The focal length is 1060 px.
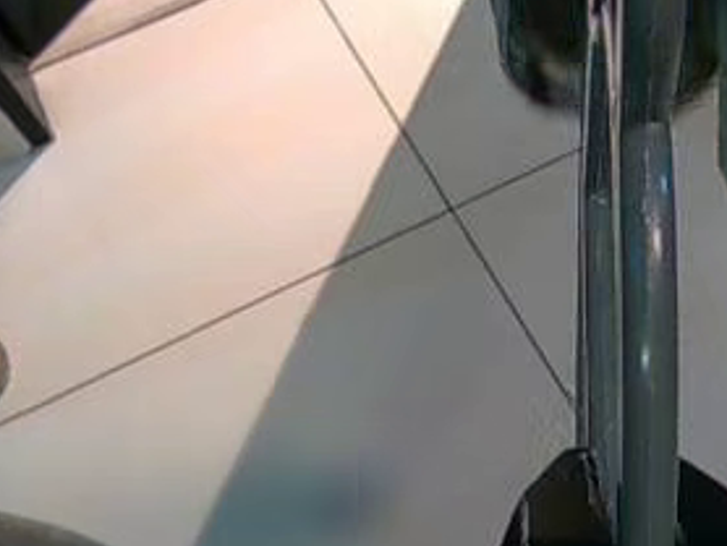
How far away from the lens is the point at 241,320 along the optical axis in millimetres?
1062

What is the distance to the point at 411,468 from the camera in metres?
0.927

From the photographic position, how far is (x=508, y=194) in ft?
3.521

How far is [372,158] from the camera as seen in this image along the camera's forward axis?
3.714 ft

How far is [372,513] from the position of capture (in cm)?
91.2

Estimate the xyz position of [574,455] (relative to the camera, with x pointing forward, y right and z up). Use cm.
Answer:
(10.0, 2.0, -1.8)

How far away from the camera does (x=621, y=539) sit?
0.232ft

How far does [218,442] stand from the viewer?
993mm

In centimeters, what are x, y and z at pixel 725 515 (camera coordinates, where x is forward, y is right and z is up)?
(8.0, 2.8, -1.9)

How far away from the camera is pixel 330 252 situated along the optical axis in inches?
42.52

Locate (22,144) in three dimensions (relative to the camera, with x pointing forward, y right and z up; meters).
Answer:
(1.232, -0.368, 0.136)

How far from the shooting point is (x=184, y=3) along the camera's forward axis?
1.335 meters
